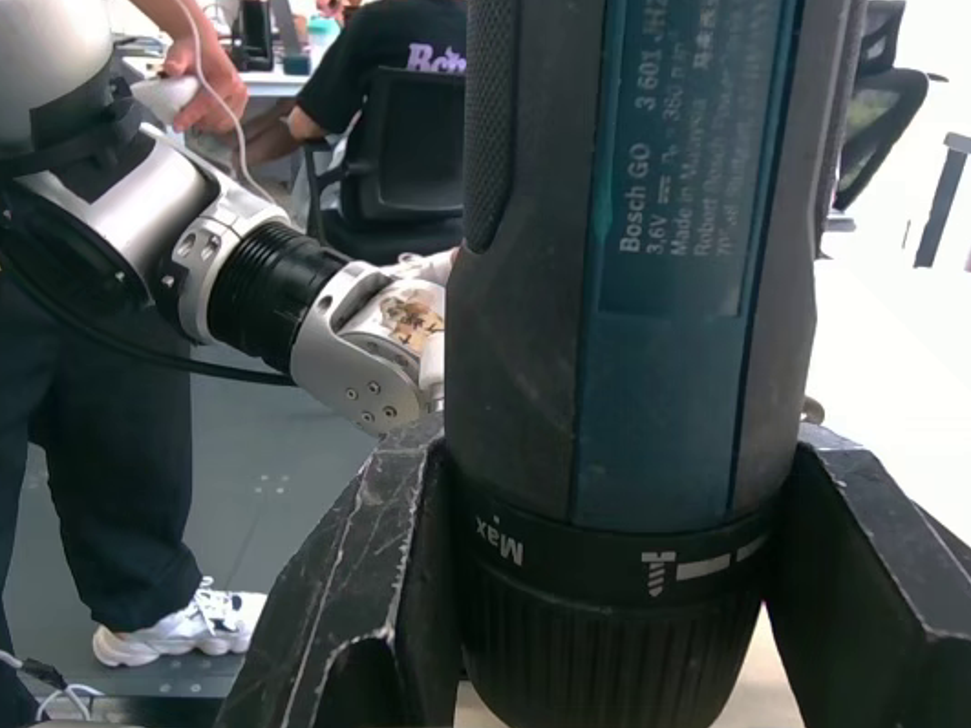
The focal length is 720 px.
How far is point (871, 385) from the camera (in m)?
0.436
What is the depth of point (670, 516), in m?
0.068
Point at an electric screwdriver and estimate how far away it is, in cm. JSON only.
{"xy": [657, 59], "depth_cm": 5.7}
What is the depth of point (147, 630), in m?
0.991
